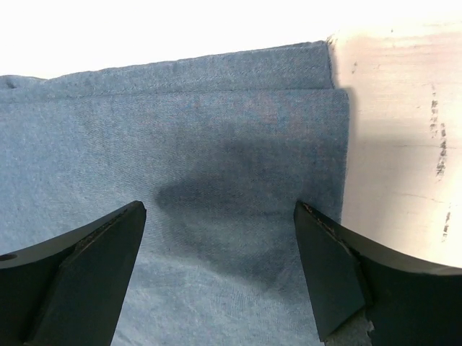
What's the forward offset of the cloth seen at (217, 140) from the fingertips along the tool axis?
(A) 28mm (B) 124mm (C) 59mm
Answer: A
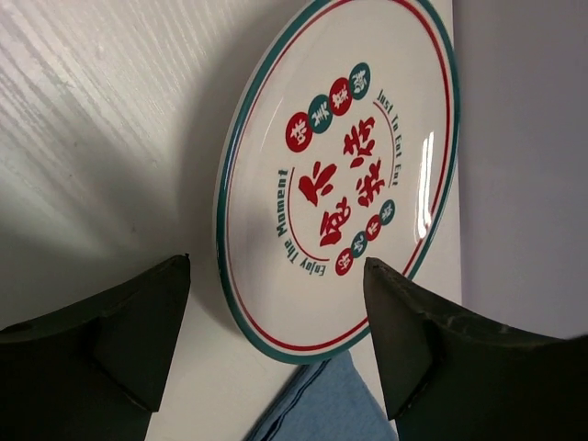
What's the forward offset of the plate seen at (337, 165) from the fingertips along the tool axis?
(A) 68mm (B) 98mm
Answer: A
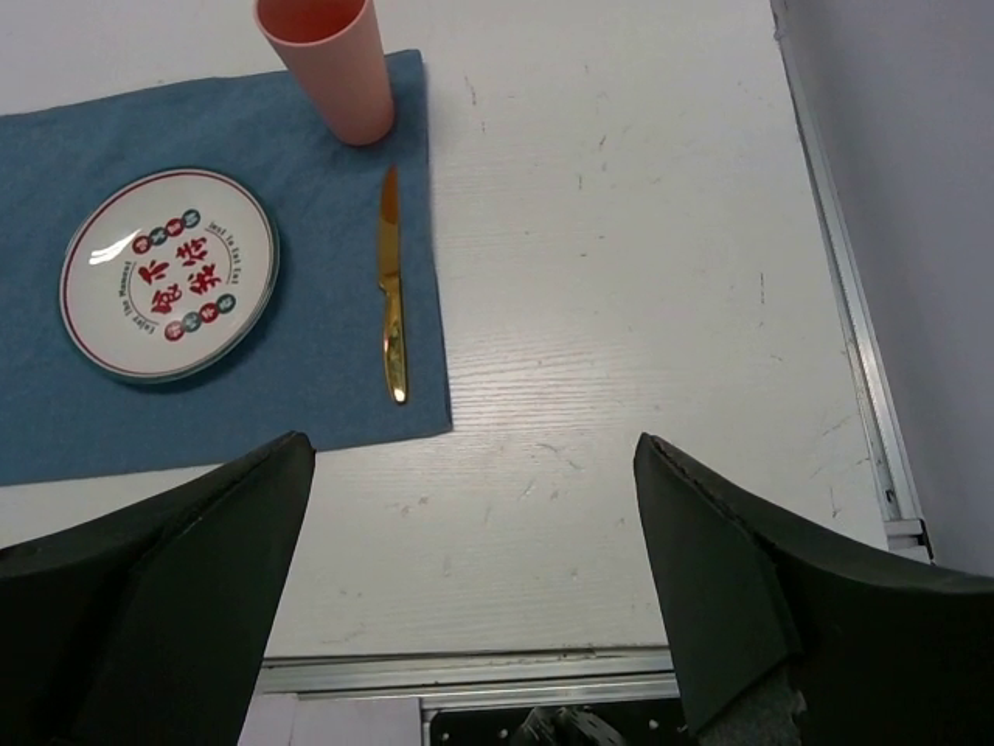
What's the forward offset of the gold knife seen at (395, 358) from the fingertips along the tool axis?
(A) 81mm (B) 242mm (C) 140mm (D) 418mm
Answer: B
